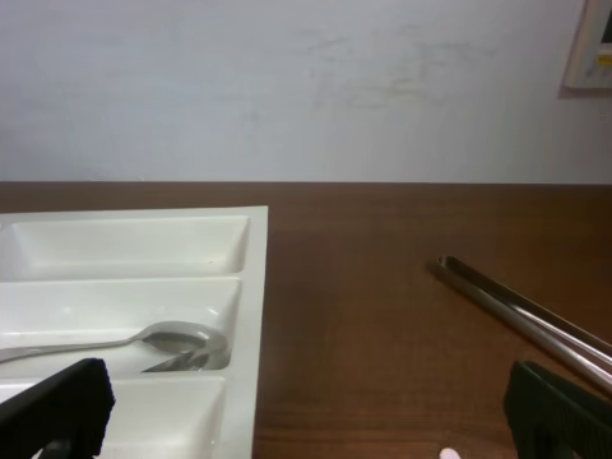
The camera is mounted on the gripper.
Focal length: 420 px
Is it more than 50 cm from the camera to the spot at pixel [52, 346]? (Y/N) N
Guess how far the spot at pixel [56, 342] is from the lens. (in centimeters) 33.6 cm
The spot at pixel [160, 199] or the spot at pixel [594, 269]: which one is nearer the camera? the spot at pixel [594, 269]
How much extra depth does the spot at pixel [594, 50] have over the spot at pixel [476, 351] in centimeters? 19.4 cm
